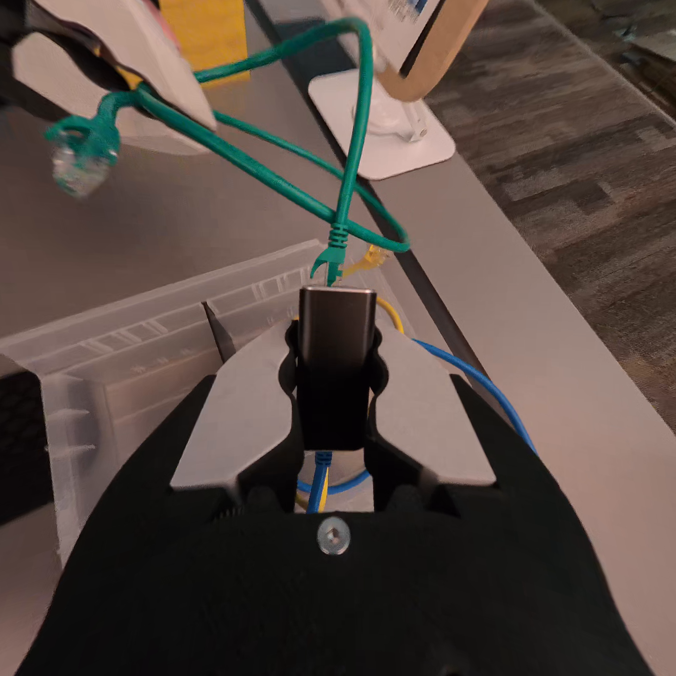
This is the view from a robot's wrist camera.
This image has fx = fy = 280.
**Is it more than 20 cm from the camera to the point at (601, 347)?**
Yes.

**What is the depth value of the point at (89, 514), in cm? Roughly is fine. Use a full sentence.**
Along the camera's viewing axis, the point at (89, 514) is 22 cm out.

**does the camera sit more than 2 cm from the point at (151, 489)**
Yes.

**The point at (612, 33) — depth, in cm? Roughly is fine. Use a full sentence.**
The depth of the point at (612, 33) is 199 cm.

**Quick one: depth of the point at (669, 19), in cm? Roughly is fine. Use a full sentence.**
Relative to the camera, the point at (669, 19) sits at a depth of 211 cm.

